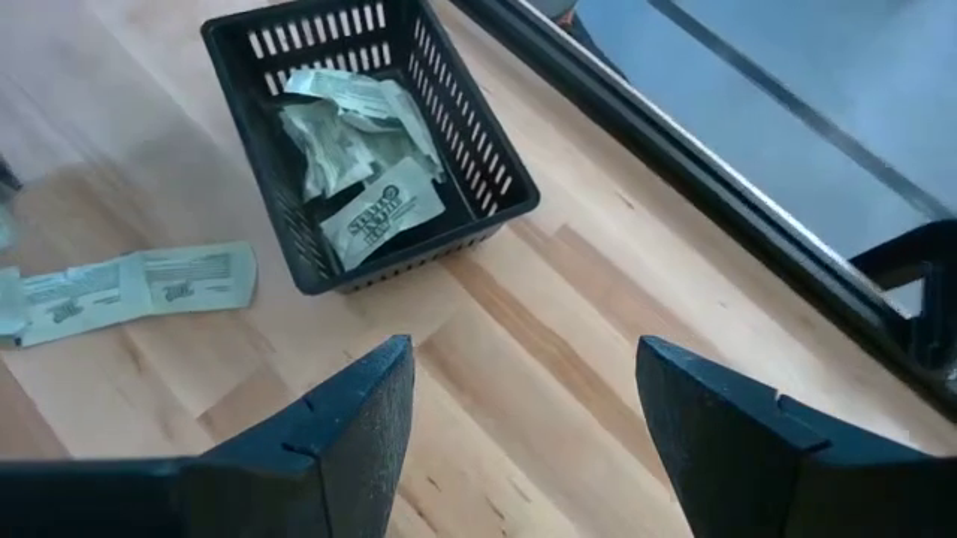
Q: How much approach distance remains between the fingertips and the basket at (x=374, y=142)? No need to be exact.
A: About 0.17 meters
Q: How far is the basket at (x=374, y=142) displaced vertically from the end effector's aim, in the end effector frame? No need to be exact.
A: Up: 0.03 meters
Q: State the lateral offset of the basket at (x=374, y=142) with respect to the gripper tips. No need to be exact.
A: Left: 0.07 meters
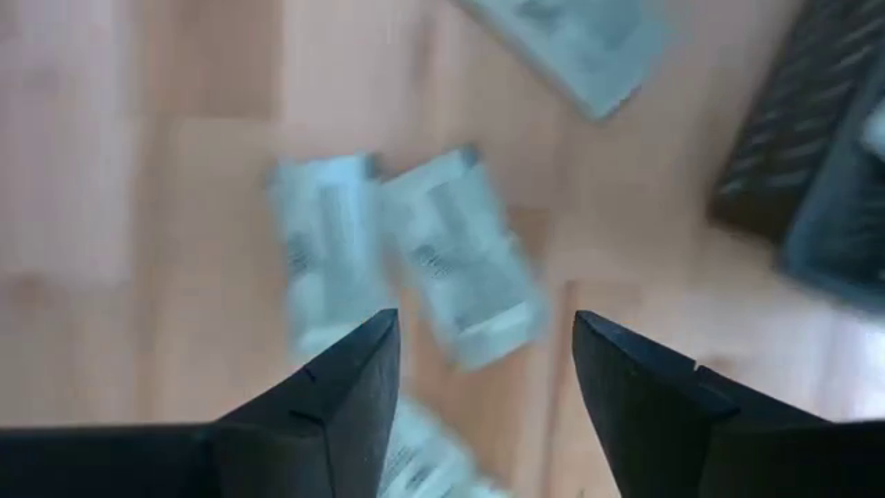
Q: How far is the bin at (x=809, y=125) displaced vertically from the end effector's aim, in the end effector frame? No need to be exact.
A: Up: 0.05 meters
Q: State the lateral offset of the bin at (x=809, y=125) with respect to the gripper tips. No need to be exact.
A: Right: 0.07 meters
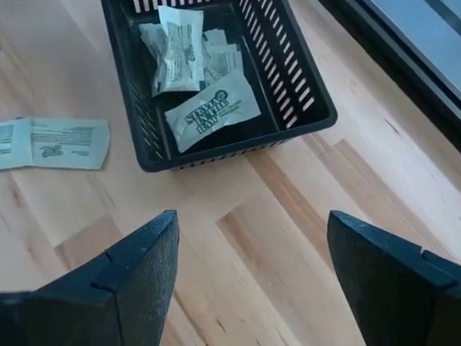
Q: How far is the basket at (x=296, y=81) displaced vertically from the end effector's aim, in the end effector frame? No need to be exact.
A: Up: 0.03 meters
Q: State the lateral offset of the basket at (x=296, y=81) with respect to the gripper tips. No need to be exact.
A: Right: 0.03 meters
